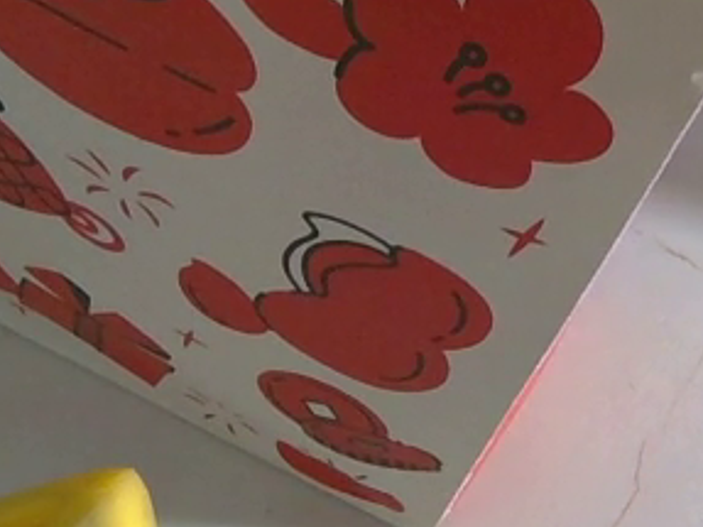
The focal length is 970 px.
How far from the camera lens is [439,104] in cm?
13.1

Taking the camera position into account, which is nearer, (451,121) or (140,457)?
(451,121)

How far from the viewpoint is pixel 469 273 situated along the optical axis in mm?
163

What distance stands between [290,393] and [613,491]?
13.1 cm

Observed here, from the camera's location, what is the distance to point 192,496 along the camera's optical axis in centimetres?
30.5

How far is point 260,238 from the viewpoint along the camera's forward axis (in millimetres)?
183

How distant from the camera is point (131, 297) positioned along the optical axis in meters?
0.239

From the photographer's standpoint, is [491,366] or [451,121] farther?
[491,366]

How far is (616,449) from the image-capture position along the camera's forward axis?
0.321m

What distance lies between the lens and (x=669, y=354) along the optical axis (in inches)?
13.39

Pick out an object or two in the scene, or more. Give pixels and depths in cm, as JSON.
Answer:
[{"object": "paper bag", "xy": [265, 13], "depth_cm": 13.2}]

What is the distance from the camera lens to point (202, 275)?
20.8 cm

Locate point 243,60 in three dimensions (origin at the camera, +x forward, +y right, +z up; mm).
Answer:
(142, -16, 30)

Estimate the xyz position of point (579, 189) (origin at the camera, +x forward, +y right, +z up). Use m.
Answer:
(0.134, 0.032, 0.010)

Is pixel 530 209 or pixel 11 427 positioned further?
pixel 11 427

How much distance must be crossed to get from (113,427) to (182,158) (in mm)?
161

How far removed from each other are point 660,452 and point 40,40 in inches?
9.61

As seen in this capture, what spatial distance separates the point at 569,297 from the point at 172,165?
73mm
